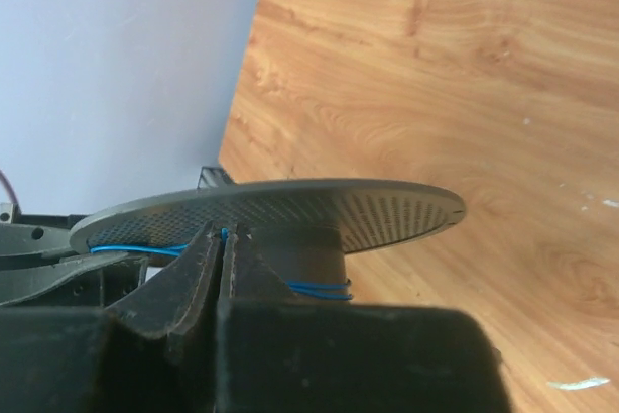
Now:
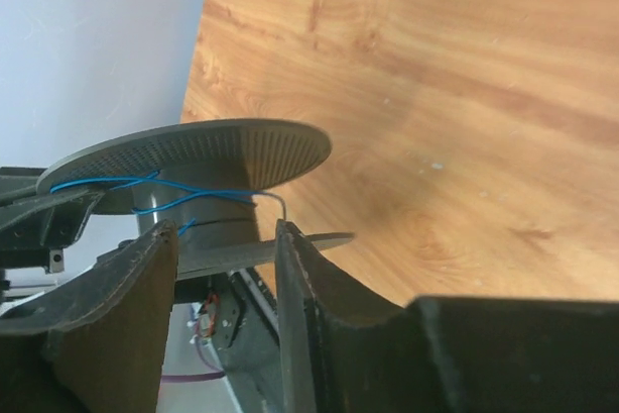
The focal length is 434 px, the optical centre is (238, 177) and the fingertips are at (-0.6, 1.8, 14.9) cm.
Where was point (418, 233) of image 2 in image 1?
[579, 283]
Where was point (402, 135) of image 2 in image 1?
[553, 163]
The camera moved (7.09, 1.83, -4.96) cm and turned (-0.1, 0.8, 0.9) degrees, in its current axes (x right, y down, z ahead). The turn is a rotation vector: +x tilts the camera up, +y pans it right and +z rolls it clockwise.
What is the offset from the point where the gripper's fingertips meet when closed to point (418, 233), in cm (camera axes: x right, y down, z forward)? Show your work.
Match in image 1: (579, 283)
Lens distortion: small
With the camera's turn undone = (579, 283) rotated by (0.1, -0.8, -0.9) degrees = (571, 276)
Parallax in x = 571 - 418 = 153 px
Pixels from centre = 571 - 238 = 333 px
Depth = (focal length * move right - pixels from centre * move ahead) / parallax = (434 * 7.09 - 333 * (-4.96)) / 153 = (3077.06 - (-1651.68)) / 153 = 4728.74 / 153 = 30.9 cm
Right of the camera = (x - centre x) * depth / focal length = (418 - 238) * 30.9 / 434 = 12.8 cm
Down from the camera = (y - centre y) * depth / focal length = (233 - 177) * 30.9 / 434 = 4.0 cm
Offset = (right, down, depth) - fingertips = (12.8, 4.0, 30.9) - (-0.6, 1.8, 14.9) = (13.4, 2.2, 16.0) cm
Would the fingertips close on that exact spot? no
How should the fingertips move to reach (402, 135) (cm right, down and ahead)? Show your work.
Match in image 1: (553, 163)
Lens distortion: small
With the camera's turn undone = (553, 163) rotated by (0.1, -0.8, -0.9) degrees = (544, 158)
Parallax in x = 544 - 402 = 142 px
Pixels from centre = 544 - 238 = 306 px
Depth = (focal length * move right - pixels from centre * move ahead) / parallax = (434 * 7.09 - 306 * (-4.96)) / 142 = (3077.06 - (-1517.76)) / 142 = 4594.82 / 142 = 32.4 cm
Right of the camera = (x - centre x) * depth / focal length = (402 - 238) * 32.4 / 434 = 12.2 cm
Down from the camera = (y - centre y) * depth / focal length = (135 - 177) * 32.4 / 434 = -3.1 cm
Offset = (right, down, depth) - fingertips = (12.2, -3.1, 32.4) - (-0.6, 1.8, 14.9) = (12.8, -4.9, 17.5) cm
Would the fingertips close on that exact spot? no
